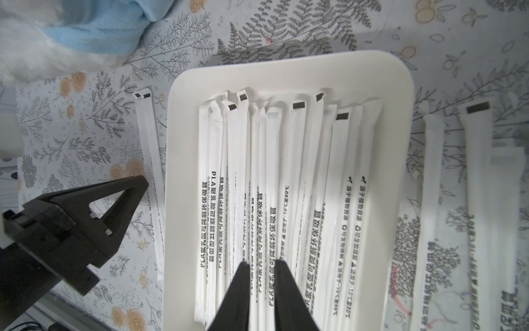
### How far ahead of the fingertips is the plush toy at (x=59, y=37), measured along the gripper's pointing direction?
Close to 14.2cm.

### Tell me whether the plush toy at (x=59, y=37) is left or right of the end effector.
Left, that's it.

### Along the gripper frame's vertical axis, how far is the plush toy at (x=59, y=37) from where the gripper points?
The gripper should go 11.1cm up.

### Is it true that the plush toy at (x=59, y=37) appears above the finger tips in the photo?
Yes.

